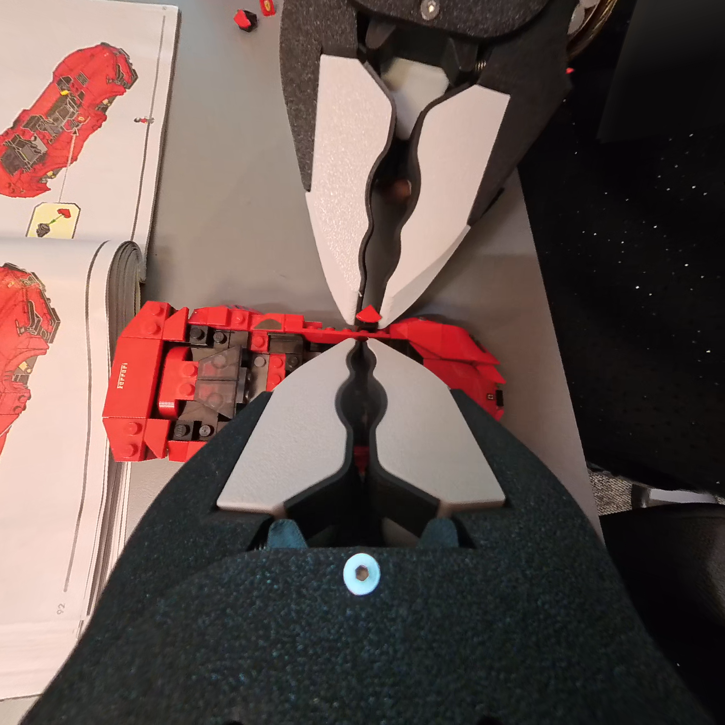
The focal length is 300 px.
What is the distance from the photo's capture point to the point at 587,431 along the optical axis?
209mm

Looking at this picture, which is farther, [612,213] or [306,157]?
[612,213]

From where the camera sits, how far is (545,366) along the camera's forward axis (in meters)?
0.170

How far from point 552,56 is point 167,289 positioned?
0.187 metres

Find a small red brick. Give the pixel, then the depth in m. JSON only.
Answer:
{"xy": [368, 313], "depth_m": 0.133}

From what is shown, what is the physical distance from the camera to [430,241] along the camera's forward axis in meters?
0.119

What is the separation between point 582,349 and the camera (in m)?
0.191

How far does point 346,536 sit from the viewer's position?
0.142 metres

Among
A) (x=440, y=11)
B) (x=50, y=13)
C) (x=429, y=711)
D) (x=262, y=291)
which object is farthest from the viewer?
(x=50, y=13)

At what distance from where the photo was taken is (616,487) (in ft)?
2.615

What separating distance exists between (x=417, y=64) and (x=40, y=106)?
0.220m

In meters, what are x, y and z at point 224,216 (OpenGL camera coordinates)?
(-0.078, 0.083, -0.173)

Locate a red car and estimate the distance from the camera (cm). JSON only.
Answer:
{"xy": [157, 369], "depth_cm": 12.4}

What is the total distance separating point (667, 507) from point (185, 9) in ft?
1.543

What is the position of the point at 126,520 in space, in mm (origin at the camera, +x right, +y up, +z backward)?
(-107, -72, -138)

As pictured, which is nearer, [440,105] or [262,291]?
[440,105]

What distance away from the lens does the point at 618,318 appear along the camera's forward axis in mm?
177

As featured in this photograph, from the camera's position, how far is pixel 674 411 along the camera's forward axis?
162 mm

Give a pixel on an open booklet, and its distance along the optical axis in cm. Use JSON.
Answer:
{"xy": [59, 353], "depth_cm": 13.5}

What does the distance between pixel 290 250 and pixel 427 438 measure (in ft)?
0.453
